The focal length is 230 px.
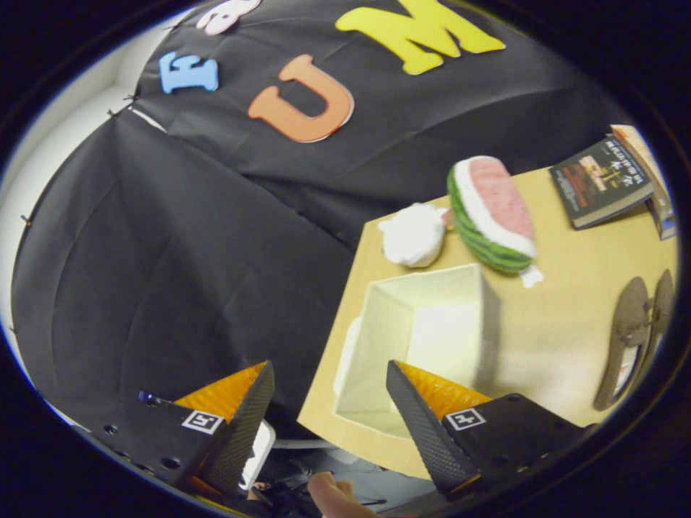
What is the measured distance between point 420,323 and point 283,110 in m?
0.787

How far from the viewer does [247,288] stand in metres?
0.878

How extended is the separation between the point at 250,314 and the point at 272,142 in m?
0.780

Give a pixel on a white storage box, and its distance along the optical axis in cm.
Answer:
(437,316), 42.1 cm

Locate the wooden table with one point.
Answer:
[560,360]

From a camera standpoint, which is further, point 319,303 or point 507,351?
point 319,303

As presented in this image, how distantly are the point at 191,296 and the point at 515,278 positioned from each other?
1016 millimetres

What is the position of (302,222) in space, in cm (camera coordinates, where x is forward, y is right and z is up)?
(97.6, -18.3, 18.0)

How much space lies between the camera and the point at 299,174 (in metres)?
0.801

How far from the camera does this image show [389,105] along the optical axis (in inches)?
19.34

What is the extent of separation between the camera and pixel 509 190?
0.333m

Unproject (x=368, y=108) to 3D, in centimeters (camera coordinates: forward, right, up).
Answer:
(51.6, 7.1, 48.7)

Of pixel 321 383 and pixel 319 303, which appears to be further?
pixel 319 303

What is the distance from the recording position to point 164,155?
2.029 ft

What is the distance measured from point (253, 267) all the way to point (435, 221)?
71.1cm

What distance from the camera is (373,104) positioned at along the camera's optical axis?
50.3 centimetres

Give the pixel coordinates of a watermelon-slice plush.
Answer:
(491, 216)

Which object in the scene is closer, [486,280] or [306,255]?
[486,280]

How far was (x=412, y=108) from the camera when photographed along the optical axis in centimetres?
48.0

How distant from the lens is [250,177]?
0.856 metres
